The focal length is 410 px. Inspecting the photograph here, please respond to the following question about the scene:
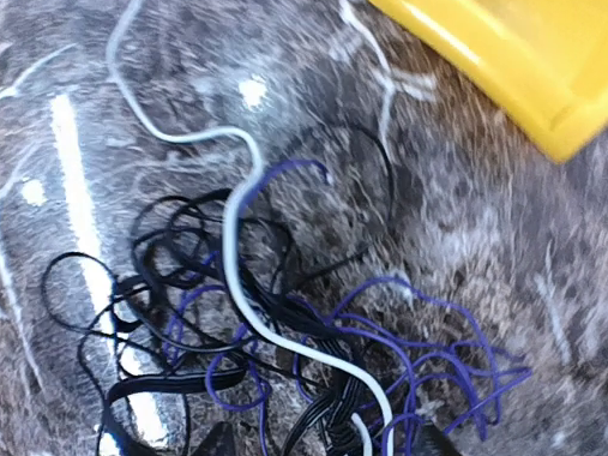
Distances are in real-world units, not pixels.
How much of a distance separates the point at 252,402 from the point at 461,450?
3.81 inches

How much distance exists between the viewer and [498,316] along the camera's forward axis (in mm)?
170

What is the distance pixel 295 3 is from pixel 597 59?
17.2cm

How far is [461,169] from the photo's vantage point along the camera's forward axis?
18.2 cm

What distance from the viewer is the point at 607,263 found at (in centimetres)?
17.5

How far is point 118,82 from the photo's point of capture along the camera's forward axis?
0.622 ft

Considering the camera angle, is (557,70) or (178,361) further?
(557,70)

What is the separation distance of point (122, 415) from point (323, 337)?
0.098m

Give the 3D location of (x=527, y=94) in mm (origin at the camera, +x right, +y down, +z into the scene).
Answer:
(95, -58, 152)

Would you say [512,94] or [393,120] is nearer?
[512,94]

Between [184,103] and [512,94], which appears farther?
[184,103]

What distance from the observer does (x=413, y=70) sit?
192mm

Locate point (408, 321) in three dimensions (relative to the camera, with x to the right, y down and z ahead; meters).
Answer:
(0.045, 0.040, 0.170)

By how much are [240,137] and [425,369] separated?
13.2 centimetres

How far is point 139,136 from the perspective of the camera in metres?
0.184

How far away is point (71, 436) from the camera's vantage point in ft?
0.516

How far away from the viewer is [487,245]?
0.577ft

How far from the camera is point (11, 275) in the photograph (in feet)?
0.560

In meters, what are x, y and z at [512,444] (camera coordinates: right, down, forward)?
(0.098, 0.103, 0.158)

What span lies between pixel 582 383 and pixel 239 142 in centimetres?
20.6

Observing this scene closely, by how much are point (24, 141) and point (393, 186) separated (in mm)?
193
